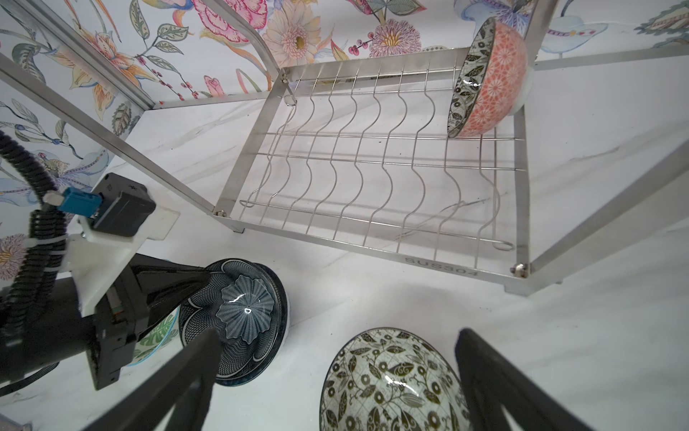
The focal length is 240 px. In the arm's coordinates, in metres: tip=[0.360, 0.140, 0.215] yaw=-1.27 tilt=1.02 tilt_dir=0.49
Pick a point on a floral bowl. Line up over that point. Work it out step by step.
Floral bowl: pixel (493, 68)
Where the gripper would land: (382, 346)
Error right in the image ≈ 0.137 m
Error up in the image ≈ 0.209 m
Image right, in the arm's axes = (cos(yaw), sin(yaw)) = (cos(-1.27), sin(-1.27)) = (0.296, -0.955)
Image up, in the arm's axes = (-sin(yaw), cos(yaw)) = (0.955, 0.296)
Move = error right * image right + error up * image up = 0.137 * (0.296, -0.955) + 0.209 * (0.955, 0.296) = (0.240, -0.069) m
New position = tip + move = (0.360, 0.140) + (0.240, -0.069) = (0.600, 0.071) m
Length of the move = sqrt(0.240^2 + (-0.069)^2) = 0.250 m
Lined up before moving (within 0.02 m)? 0.250 >= 0.02, so no
